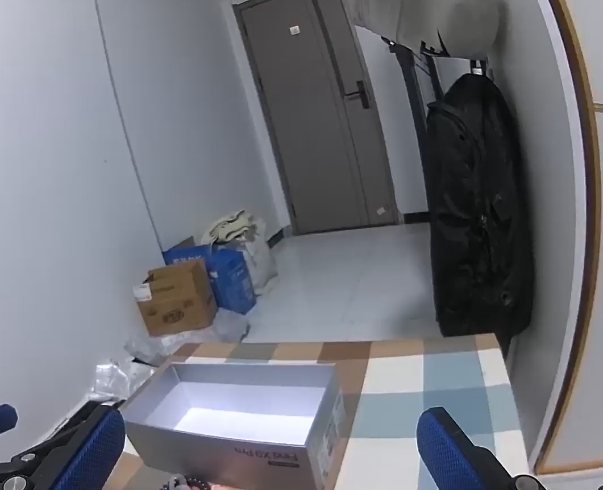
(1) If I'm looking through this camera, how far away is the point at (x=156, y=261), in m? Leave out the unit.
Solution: 1.39
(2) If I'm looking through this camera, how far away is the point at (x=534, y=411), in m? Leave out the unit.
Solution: 0.41
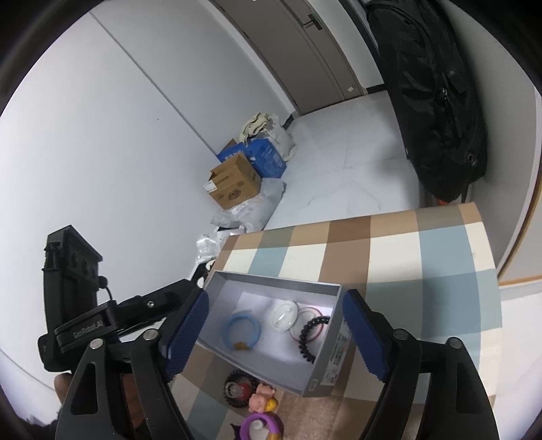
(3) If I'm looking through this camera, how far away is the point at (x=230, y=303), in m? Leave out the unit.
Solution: 0.28
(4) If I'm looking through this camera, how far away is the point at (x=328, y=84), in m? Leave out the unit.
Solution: 1.73
